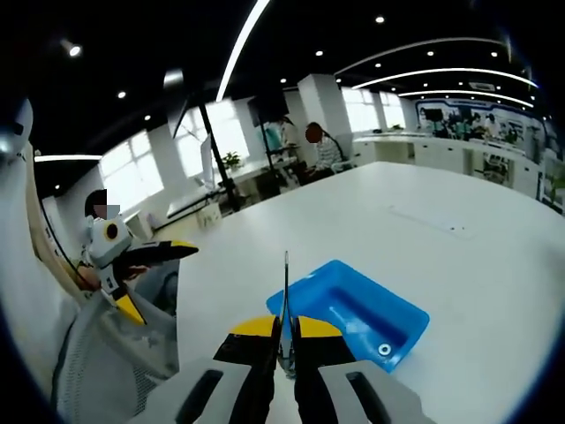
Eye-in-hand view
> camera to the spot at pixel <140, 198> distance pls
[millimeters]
3402 mm.
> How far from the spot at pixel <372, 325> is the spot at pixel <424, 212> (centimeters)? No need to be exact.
37 cm.
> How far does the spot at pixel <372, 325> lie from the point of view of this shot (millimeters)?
197 mm.
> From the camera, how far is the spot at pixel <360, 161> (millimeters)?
3017 mm.
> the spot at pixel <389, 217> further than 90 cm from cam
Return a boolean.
False
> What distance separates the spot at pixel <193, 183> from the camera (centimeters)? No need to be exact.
389 cm.
